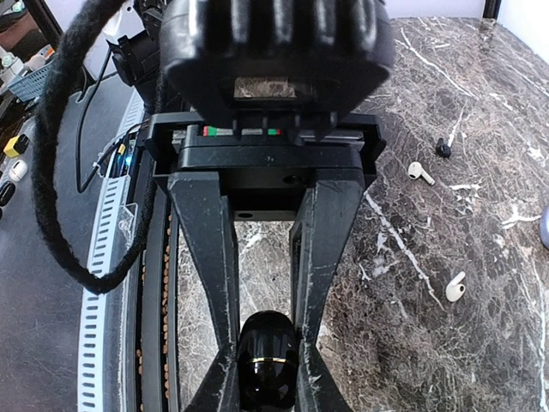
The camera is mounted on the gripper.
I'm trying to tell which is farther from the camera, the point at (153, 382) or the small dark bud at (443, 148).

The small dark bud at (443, 148) is deeper.

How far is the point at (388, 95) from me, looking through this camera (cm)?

The camera is 36 centimeters from the point at (388, 95).

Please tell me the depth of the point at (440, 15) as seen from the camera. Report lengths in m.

Estimated at 0.48 meters.

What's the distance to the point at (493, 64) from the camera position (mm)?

I'd say 366 millimeters.

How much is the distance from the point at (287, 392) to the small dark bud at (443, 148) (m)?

About 0.31 meters.

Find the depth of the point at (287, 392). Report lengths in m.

It's about 0.08 meters away.

